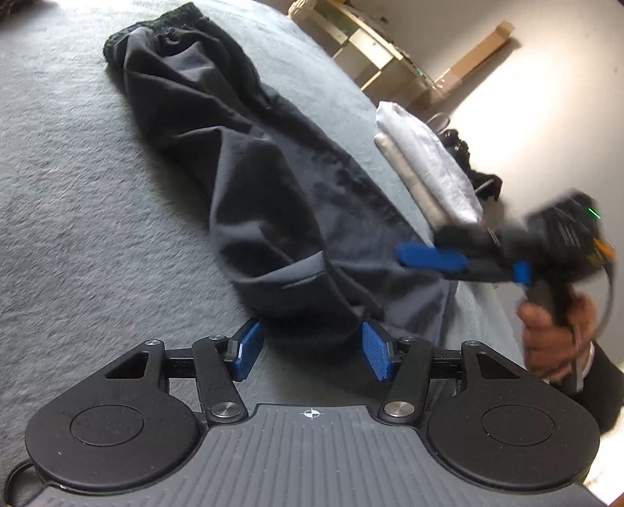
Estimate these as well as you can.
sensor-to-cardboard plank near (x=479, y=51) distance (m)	1.042
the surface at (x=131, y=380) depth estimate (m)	0.066
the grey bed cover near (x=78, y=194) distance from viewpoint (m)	0.132
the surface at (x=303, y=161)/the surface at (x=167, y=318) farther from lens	surface at (x=303, y=161)
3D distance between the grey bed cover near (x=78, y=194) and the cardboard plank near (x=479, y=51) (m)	1.714
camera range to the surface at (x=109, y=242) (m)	0.137
